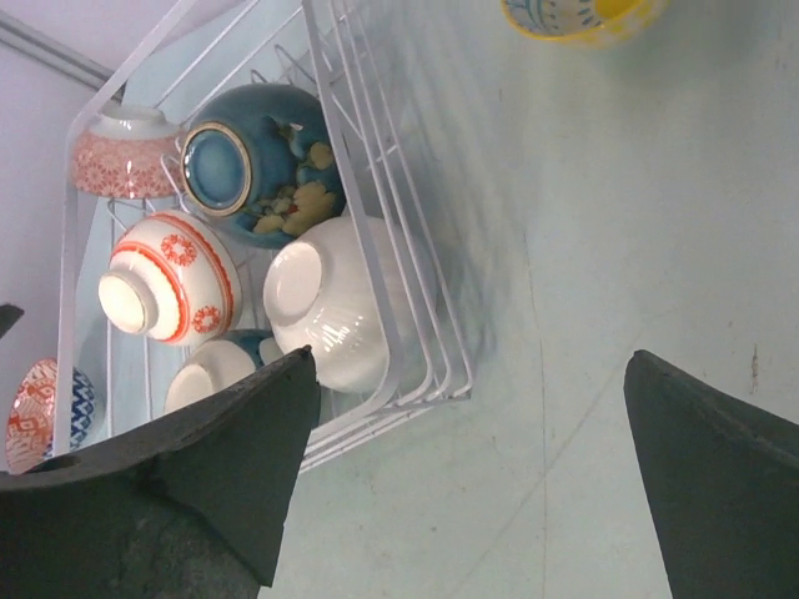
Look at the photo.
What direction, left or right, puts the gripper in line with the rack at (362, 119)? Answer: left
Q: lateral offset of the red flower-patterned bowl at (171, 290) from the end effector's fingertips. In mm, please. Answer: left: 219
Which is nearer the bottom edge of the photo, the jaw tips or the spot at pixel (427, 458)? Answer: the spot at pixel (427, 458)
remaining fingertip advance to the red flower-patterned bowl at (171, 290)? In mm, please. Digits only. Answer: 170
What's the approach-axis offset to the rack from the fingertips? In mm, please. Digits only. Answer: 315
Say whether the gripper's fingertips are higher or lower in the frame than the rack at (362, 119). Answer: lower
